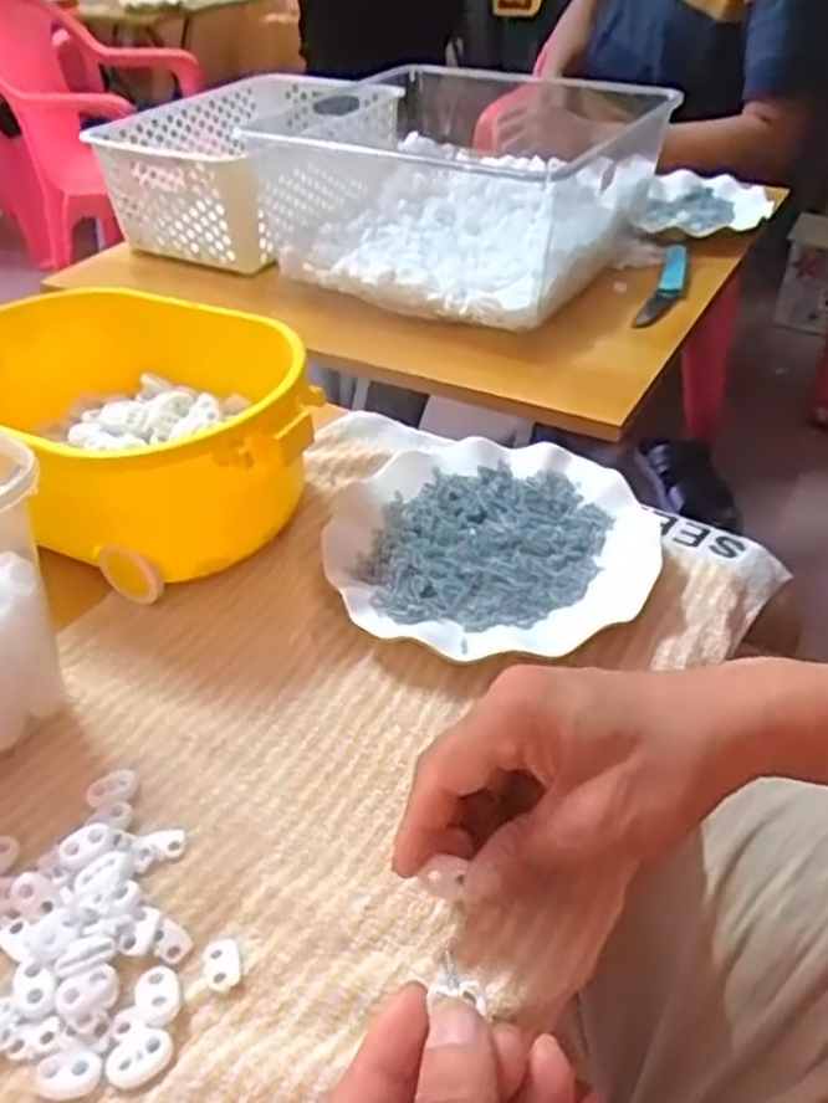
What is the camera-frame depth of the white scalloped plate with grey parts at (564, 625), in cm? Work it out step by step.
Edges: (321, 548), (661, 548)
True span across the view ≈ 19.3 cm
Span in the image = 661 - 321 = 340 px
Focal length ≈ 860 px
Distance from the camera = focal length · true span / span in the image = 860 · 19.3 / 340 = 48.8 cm
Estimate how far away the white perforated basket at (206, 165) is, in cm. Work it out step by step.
Edges: (124, 238), (360, 84)
True span across the view ≈ 30.0 cm
Span in the image = √((360 - 124)² + (238 - 84)²) = 282 px
Distance from the camera = focal length · true span / span in the image = 860 · 30.0 / 282 = 91.5 cm
